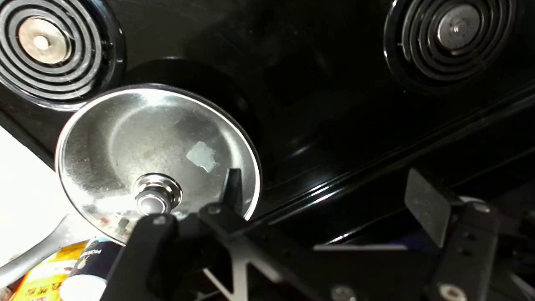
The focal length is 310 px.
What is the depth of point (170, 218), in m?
0.109
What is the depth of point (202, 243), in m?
0.112
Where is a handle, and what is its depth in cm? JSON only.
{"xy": [64, 236], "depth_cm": 44.9}
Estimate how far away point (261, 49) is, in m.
0.418
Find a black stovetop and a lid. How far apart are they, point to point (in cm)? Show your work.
Black stovetop: at (283, 59), depth ≈ 42.6 cm
Lid: at (153, 143), depth ≈ 44.6 cm
Difference across the image ≈ 22.2 cm
Depth difference = 44.6 − 42.6 = 2.0 cm
Total distance = √(difference across the image² + depth difference²) = √(22.2² + 2.0²) = 22.3 cm
